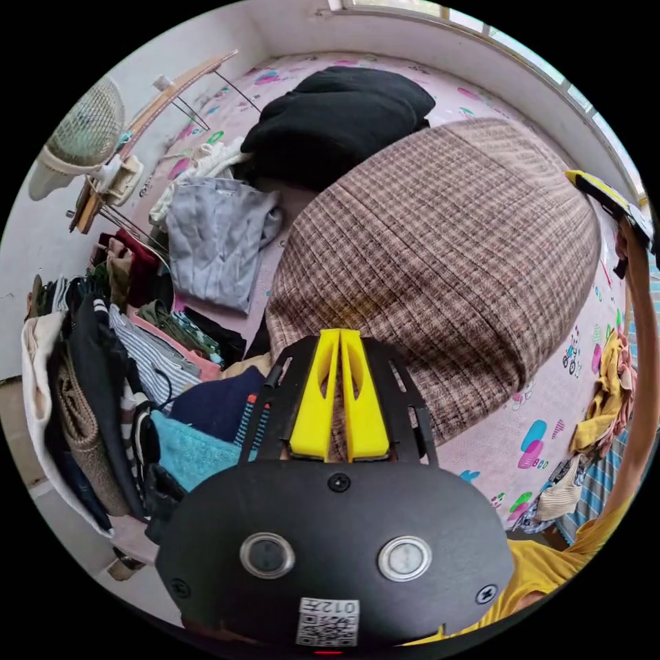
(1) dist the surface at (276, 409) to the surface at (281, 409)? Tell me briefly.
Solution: I'd say 2 mm.
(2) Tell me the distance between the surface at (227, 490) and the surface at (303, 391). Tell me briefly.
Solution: 50 mm or so.
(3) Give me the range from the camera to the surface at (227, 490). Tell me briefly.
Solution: Somewhere near 40 mm.
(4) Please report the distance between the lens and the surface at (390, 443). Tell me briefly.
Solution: Around 62 mm.
